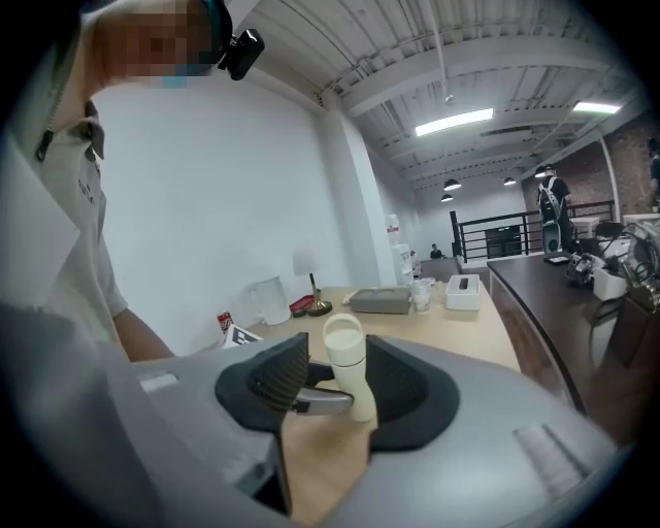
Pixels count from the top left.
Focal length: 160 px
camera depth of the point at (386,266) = 161.2 centimeters.
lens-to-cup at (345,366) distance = 19.2 centimeters.
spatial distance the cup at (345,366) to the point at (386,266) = 152.1 centimeters.
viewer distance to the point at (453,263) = 326.5 centimeters.
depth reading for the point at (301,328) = 61.5 centimeters.
